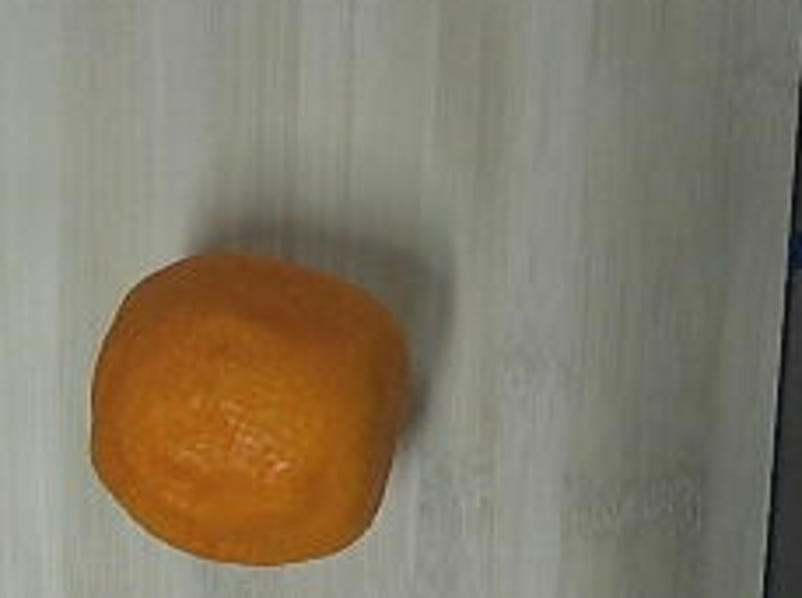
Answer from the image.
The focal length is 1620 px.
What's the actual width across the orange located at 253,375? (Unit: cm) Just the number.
7
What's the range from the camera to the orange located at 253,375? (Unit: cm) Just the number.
36
